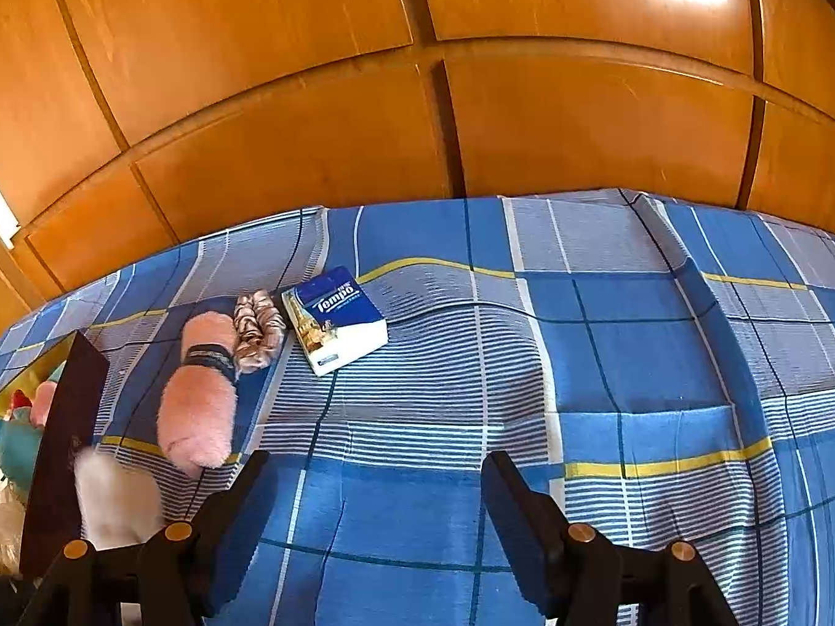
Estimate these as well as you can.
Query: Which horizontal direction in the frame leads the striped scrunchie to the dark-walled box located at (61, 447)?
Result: Left.
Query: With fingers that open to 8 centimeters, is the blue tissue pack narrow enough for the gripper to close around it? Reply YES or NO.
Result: YES.
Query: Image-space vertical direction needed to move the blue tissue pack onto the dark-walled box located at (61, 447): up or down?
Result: Down.
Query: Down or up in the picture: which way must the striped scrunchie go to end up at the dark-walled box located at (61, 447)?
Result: Down.
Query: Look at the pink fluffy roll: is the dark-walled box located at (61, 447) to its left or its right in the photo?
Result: Left.
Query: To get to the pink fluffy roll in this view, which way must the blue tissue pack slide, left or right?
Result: Left.
